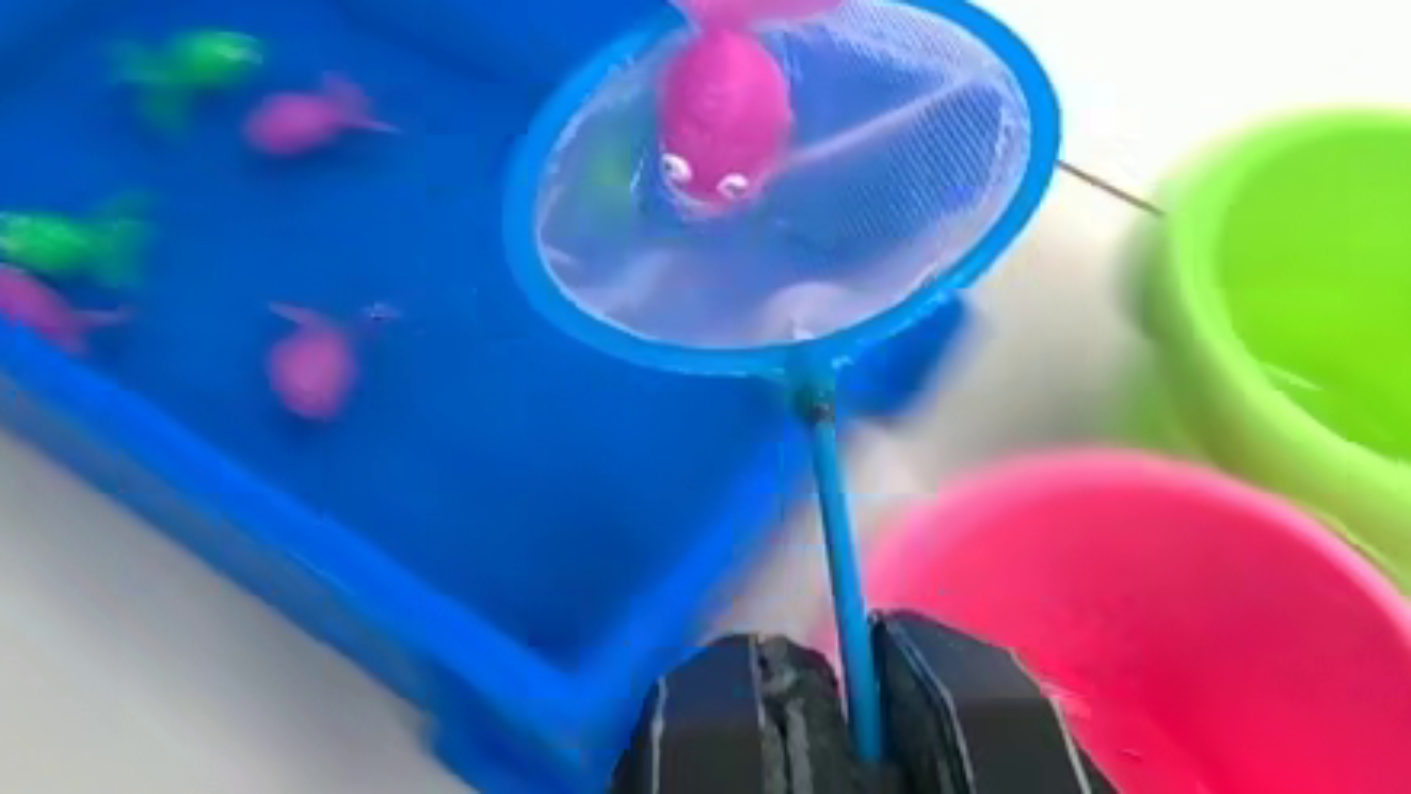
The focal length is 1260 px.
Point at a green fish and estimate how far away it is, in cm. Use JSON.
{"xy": [203, 62], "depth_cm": 36.4}
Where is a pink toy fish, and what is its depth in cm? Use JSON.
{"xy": [727, 120], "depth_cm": 17.5}
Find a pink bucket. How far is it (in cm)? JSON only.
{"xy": [1227, 622], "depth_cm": 24.6}
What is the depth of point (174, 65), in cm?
36.4
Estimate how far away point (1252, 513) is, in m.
0.231
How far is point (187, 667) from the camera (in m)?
0.288
